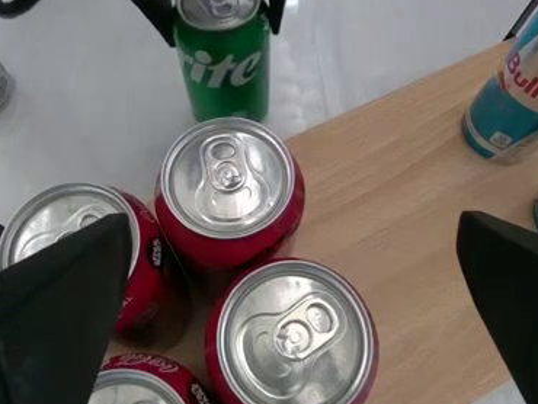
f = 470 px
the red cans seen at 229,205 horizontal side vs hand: left
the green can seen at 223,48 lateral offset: 29 millimetres left
